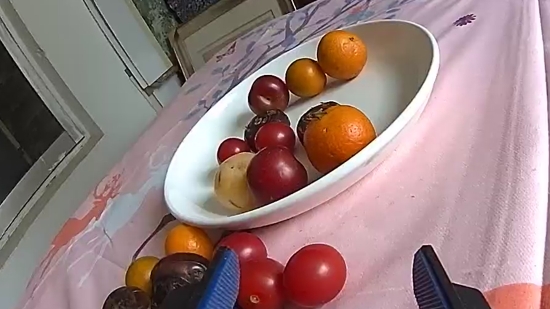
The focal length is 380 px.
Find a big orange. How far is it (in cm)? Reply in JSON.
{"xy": [336, 131], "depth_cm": 22.2}
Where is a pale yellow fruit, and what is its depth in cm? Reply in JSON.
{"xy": [234, 193], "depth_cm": 25.2}
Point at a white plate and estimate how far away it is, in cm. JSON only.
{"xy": [394, 84], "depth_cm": 30.1}
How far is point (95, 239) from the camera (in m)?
0.40
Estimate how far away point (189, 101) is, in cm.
62.9
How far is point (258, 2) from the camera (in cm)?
135.1
